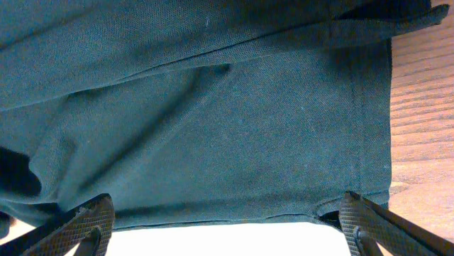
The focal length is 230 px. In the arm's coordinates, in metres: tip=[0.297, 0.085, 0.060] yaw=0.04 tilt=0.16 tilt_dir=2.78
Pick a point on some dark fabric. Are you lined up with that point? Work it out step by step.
Dark fabric: at (199, 107)
Spot straight below the gripper: (241, 139)
Offset right in the picture ≈ -0.028 m
Offset up in the picture ≈ 0.022 m
Picture right, in the arm's axes = (cos(yaw), sin(yaw)) = (cos(0.04), sin(0.04)) = (0.999, 0.040)
Picture up, in the arm's axes = (-sin(yaw), cos(yaw)) = (-0.040, 0.999)
Move = offset right × picture right + offset up × picture up = -0.028 × (0.999, 0.040) + 0.022 × (-0.040, 0.999) = (-0.029, 0.021) m
New position = tip + move = (0.297, 0.085) + (-0.029, 0.021) = (0.268, 0.106) m
Distance to move = √((-0.029)² + 0.021²) = 0.036 m
Lined up (within 0.02 m)? 0.036 ≥ 0.02, so no
